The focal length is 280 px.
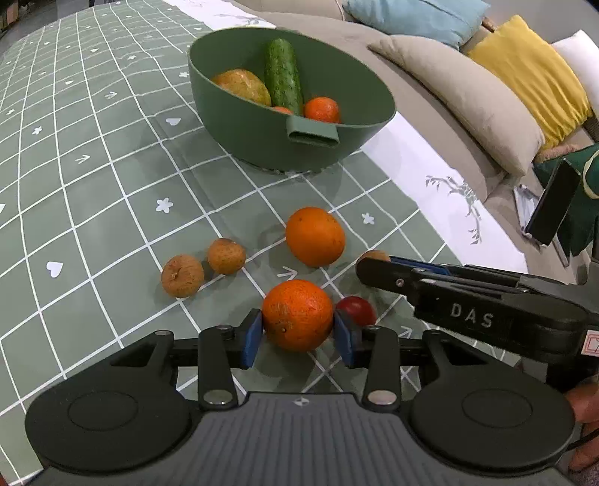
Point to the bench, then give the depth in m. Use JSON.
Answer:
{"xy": [112, 187], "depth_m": 0.184}

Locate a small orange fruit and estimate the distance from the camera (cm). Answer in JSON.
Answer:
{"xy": [322, 109], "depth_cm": 25.1}

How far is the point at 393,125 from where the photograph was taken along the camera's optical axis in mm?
361

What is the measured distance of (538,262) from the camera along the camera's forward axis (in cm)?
35.0

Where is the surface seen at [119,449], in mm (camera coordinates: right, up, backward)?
(-35, -39, -35)

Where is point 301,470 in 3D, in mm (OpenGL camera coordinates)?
(0, -40, -39)

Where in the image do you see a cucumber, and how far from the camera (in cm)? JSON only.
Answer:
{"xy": [283, 77], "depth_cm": 23.9}

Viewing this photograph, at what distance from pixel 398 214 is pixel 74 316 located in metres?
0.292

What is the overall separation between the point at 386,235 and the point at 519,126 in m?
0.490

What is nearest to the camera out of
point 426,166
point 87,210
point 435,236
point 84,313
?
point 84,313

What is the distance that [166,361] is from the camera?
0.078m

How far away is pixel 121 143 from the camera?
204mm

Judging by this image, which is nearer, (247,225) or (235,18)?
(247,225)

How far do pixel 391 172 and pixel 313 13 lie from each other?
74.4 cm

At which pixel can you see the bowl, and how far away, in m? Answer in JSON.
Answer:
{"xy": [262, 131], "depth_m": 0.175}

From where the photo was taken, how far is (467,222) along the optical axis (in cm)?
31.0

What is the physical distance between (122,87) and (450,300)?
0.373 meters

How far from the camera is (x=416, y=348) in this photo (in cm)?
9.3

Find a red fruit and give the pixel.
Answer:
(356, 309)

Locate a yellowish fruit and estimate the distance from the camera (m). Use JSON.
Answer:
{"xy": [243, 86], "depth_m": 0.205}

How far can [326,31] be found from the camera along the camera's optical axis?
0.513 meters

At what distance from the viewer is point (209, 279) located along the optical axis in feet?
0.587
